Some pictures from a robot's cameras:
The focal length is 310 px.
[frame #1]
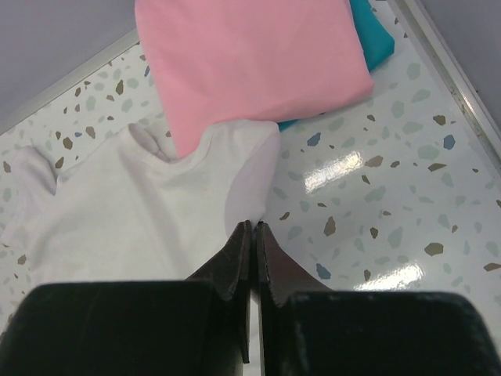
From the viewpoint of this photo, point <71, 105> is 434 millimeters away.
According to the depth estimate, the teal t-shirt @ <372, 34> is 325 millimeters from the camera.
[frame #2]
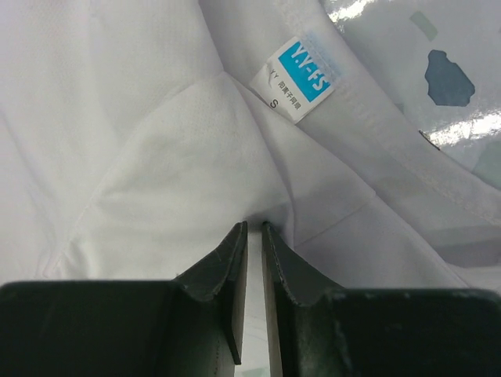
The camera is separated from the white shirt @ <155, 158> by 150 millimeters.
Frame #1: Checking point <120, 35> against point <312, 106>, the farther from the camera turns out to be point <120, 35>.
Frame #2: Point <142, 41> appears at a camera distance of 131 millimeters.
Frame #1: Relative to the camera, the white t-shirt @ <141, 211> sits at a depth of 360 millimeters.
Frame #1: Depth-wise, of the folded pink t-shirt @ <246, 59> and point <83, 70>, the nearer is the folded pink t-shirt @ <246, 59>.
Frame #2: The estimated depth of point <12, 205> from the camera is 209 millimeters.
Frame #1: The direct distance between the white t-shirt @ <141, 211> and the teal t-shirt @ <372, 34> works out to 323 millimeters.
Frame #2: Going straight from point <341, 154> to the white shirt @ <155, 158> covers 87 millimeters.
